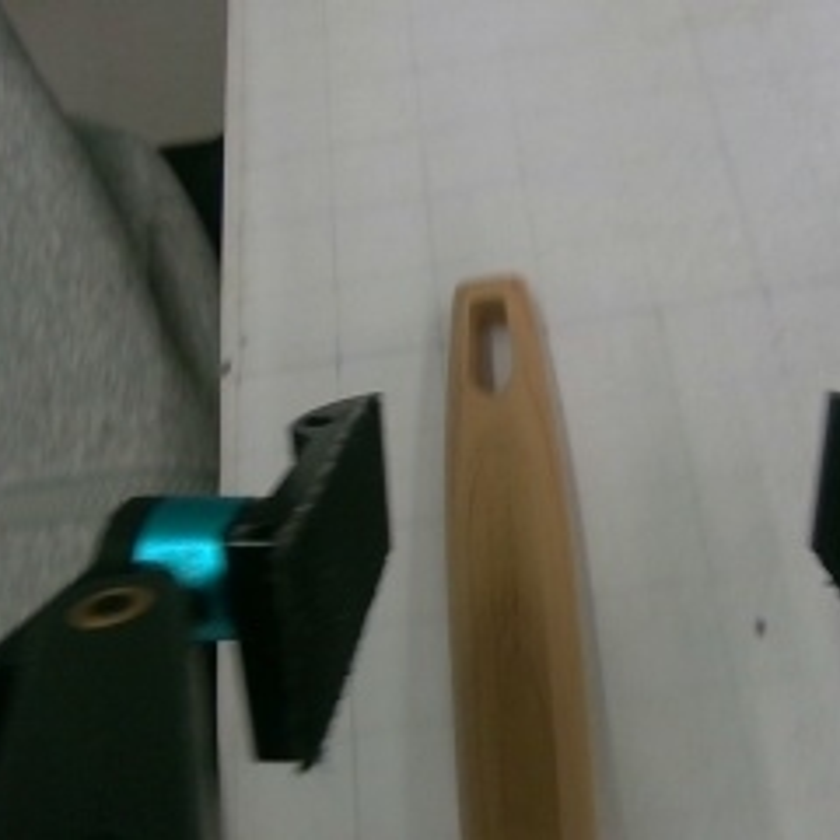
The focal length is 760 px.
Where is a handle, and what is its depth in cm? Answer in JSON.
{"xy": [519, 579], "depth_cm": 14.1}
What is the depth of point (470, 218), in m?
0.181
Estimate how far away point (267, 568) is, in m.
0.072
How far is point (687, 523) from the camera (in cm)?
15.1
